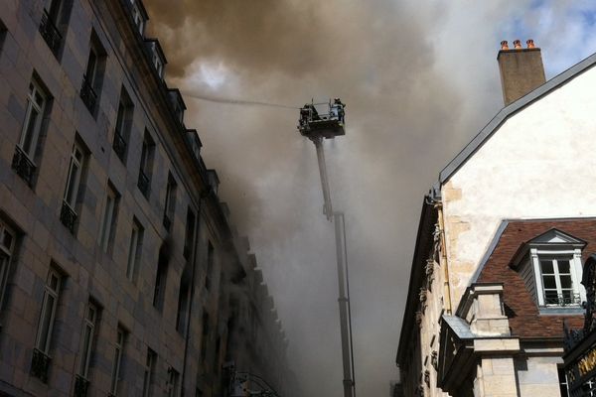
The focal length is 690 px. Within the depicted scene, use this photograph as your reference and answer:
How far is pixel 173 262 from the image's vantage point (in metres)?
20.3

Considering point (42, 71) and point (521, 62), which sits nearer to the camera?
point (42, 71)

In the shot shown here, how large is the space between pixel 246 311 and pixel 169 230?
1351cm

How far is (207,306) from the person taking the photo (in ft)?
79.5

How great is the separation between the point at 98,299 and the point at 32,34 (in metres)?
5.57

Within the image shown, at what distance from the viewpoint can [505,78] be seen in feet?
76.0

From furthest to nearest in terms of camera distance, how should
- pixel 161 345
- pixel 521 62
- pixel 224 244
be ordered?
pixel 224 244 → pixel 521 62 → pixel 161 345

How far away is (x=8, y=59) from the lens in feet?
37.4

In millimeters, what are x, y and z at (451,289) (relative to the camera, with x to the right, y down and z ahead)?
(4147, 2456, 18547)

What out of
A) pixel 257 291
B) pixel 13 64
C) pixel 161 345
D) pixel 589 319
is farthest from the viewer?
pixel 257 291

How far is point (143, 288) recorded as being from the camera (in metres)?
17.6

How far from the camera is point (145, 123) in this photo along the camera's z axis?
1892 cm

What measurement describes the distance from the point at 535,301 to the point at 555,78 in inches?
308

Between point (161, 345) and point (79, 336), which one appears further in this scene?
point (161, 345)

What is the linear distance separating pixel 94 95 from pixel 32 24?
10.5ft

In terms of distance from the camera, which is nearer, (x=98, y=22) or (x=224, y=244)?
(x=98, y=22)

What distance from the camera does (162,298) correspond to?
19250 mm

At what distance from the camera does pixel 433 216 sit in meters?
20.9

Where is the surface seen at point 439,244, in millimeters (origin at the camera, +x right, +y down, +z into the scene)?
(4151, 1354, 20125)

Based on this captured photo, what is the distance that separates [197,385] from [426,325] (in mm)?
9106

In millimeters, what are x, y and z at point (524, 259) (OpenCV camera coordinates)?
(5493, 1478, 16609)

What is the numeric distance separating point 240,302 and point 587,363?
24.4 m

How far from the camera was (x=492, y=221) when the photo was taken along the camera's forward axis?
62.5 feet
